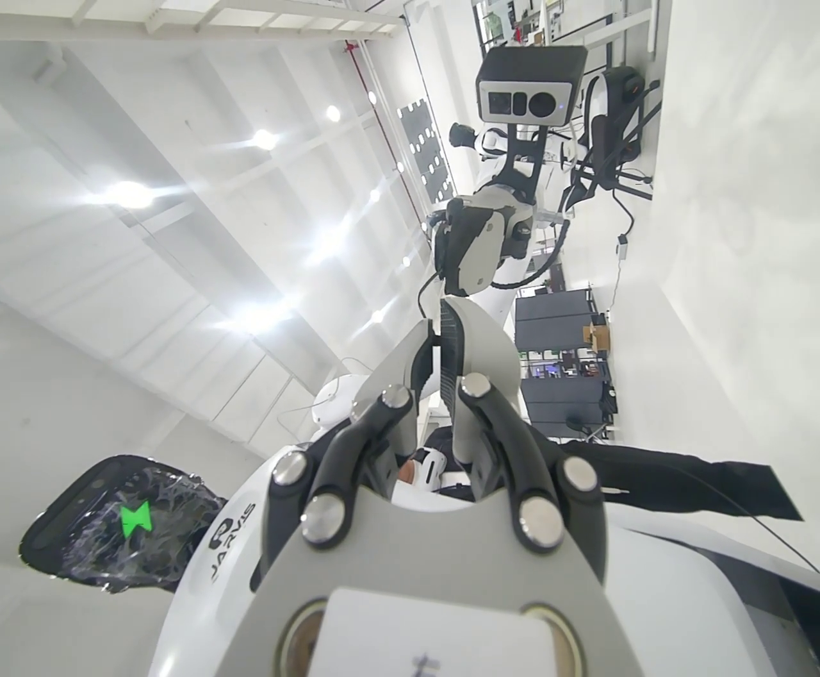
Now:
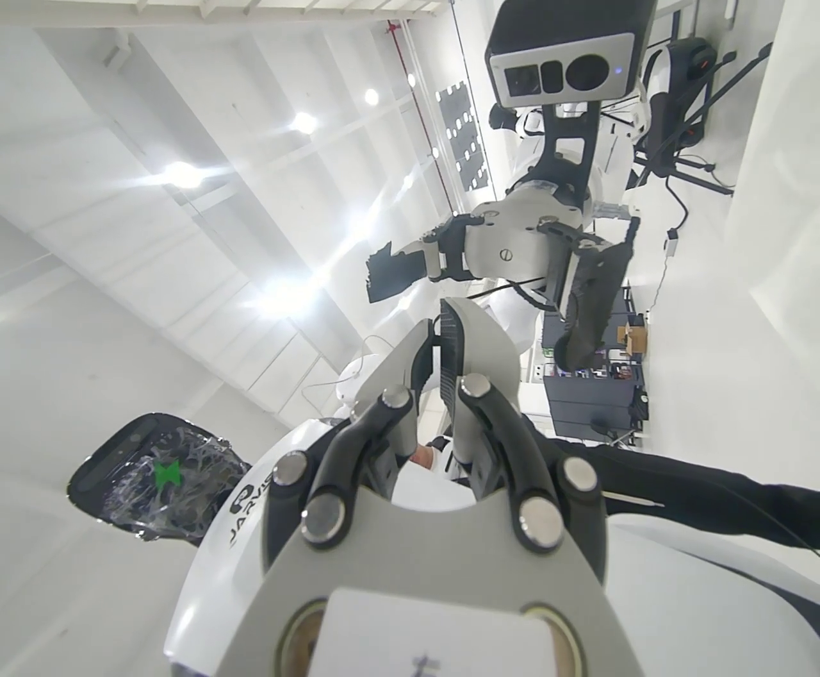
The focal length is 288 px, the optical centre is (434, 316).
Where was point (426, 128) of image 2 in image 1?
[390, 143]
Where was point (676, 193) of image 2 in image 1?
[622, 203]
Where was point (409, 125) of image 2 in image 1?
[372, 141]
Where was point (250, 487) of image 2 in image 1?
[229, 521]
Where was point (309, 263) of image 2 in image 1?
[276, 281]
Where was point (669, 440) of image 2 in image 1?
[637, 431]
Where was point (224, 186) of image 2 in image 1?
[178, 205]
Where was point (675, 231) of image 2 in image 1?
[624, 236]
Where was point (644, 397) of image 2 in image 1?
[612, 392]
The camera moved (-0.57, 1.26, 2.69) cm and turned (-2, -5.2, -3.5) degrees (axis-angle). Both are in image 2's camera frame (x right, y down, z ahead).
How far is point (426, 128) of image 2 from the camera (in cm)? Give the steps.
Match in image 1: (390, 143)
Lens distortion: small
Without the rotation = (390, 143) rotated by (2, 5.2, 3.5) degrees = (427, 129)
Shift in x = 427 - 426 = 1 px, too small to triangulate
Depth by eye ≈ 594.3 cm
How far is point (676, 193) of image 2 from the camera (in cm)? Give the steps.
Match in image 1: (622, 203)
Lens distortion: small
Without the rotation = (622, 203) rotated by (2, 5.2, 3.5) degrees = (673, 196)
Shift in x = 673 - 676 = -3 px, too small to triangulate
Depth by eye ≈ 254.7 cm
